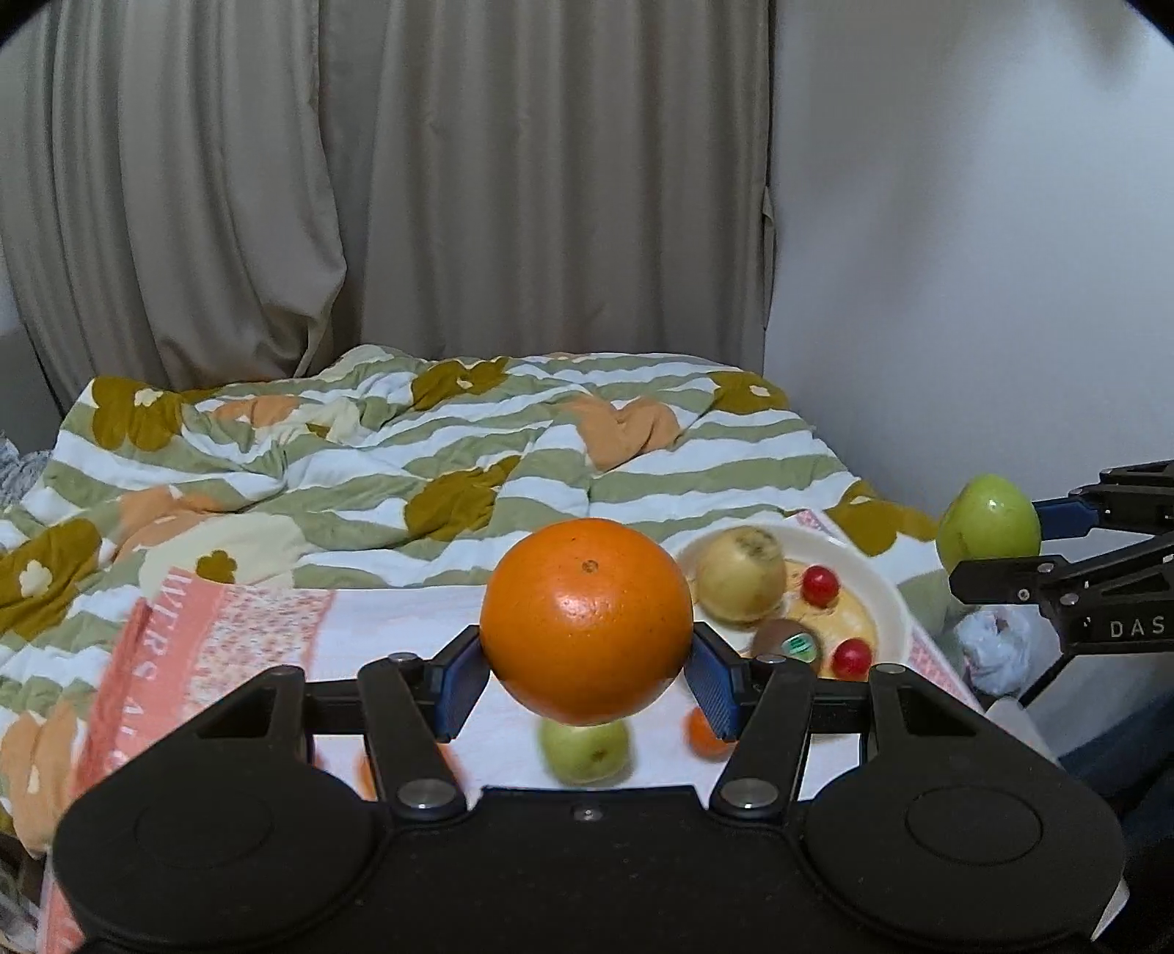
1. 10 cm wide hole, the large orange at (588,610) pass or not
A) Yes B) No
A
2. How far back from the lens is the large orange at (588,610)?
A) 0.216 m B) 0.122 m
B
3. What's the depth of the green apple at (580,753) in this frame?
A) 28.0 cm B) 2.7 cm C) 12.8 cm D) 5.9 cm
A
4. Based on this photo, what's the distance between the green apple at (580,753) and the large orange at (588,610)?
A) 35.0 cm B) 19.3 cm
B
